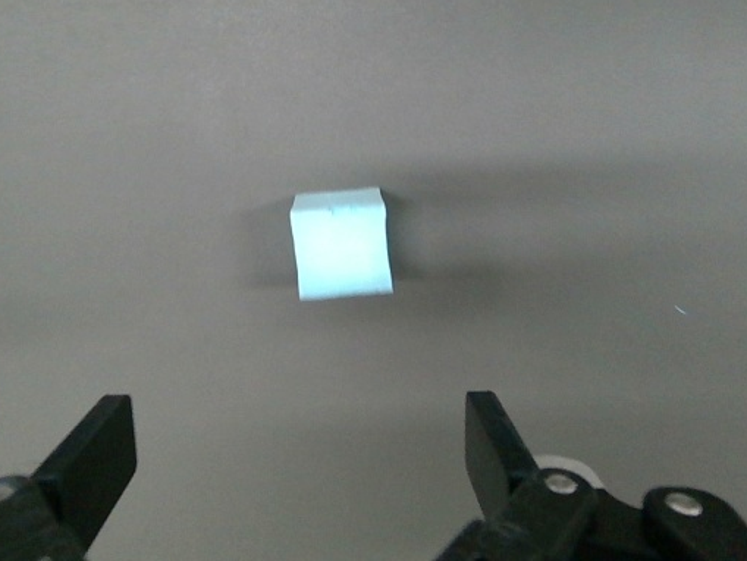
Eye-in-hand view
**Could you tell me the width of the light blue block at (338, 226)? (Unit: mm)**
Around 57 mm, I'd say.

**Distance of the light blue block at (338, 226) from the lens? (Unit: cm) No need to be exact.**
The camera is 36 cm from the light blue block at (338, 226).

